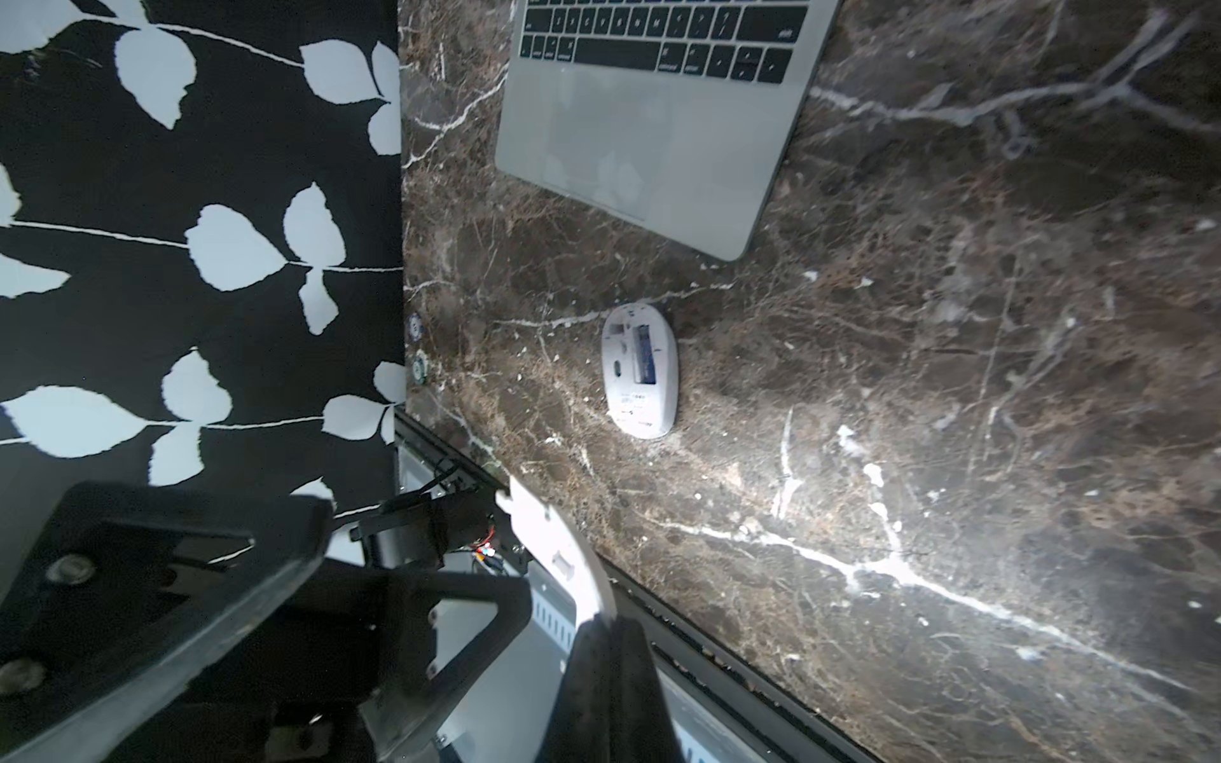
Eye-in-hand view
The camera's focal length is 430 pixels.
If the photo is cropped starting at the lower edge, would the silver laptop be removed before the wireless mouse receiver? no
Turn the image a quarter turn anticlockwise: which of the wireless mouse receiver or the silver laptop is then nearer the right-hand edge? the wireless mouse receiver
